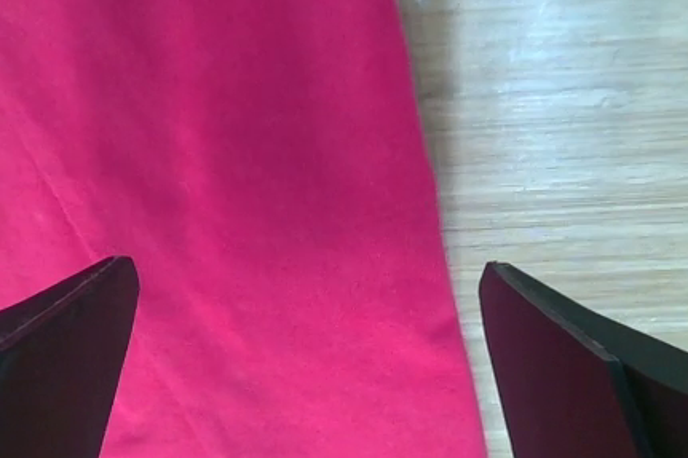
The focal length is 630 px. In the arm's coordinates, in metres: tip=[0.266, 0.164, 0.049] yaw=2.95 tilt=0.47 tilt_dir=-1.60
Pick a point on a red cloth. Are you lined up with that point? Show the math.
Red cloth: pixel (98, 37)
Spot straight below the gripper: (315, 216)
Error right in the image: about -0.056 m
Error up in the image: about 0.050 m
Image right, in the arm's axes = (cos(yaw), sin(yaw)) = (cos(2.95), sin(2.95)) = (-0.982, 0.190)
Image up, in the arm's axes = (-sin(yaw), cos(yaw)) = (-0.190, -0.982)
Move = error right * image right + error up * image up = -0.056 * (-0.982, 0.190) + 0.050 * (-0.190, -0.982) = (0.045, -0.060) m
New position = tip + move = (0.266, 0.164) + (0.045, -0.060) = (0.311, 0.104) m
Length of the move = sqrt(0.045^2 + (-0.060)^2) = 0.075 m
Lined up (within 0.02 m)? 0.075 >= 0.02, so no
